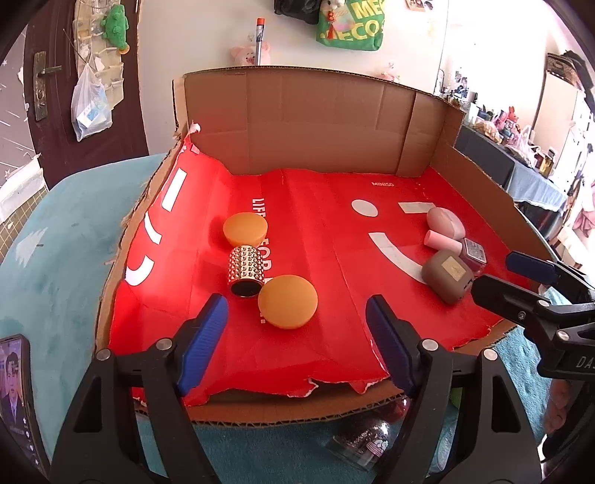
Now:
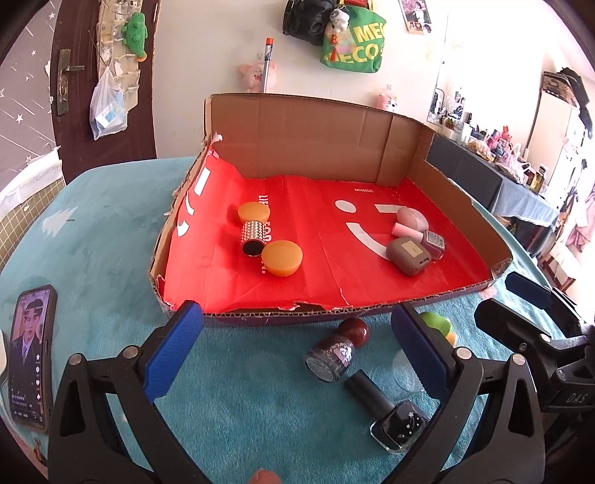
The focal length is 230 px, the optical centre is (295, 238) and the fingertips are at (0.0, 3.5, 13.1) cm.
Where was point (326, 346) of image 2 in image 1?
[355, 434]
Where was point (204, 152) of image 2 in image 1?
[176, 150]
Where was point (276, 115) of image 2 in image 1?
[270, 93]
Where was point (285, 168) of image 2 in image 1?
[285, 159]
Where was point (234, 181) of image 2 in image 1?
[221, 181]
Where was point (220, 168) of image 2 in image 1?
[200, 166]
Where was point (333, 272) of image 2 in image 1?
[359, 313]
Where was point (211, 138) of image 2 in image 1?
[187, 129]
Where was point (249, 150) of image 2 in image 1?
[238, 140]
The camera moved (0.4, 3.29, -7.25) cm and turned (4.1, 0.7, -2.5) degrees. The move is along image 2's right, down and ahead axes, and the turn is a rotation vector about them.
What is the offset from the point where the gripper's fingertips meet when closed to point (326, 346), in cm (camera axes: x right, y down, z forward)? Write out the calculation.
Match in image 1: (355, 434)
Lens distortion: too large to triangulate
Depth by eye ~ 14.5 cm
Right of the camera ~ 2.1 cm
Down from the camera ~ 7.4 cm
Offset = (right, down, depth) - fingertips = (2.1, 7.4, 14.5) - (0.0, 3.5, 13.1) = (2.1, 3.9, 1.4) cm
Would the fingertips close on that exact spot? no
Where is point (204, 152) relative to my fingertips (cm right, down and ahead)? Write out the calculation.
Match in image 1: (176, 150)
Lens distortion: too large to triangulate
Depth by eye ~ 26.3 cm
Right of the camera ~ -11.6 cm
Down from the camera ~ -10.8 cm
Offset = (right, down, depth) - fingertips = (-11.6, -10.8, 26.3) - (0.0, 3.5, 13.1) = (-11.6, -14.3, 13.2) cm
Would the fingertips close on that exact spot? no
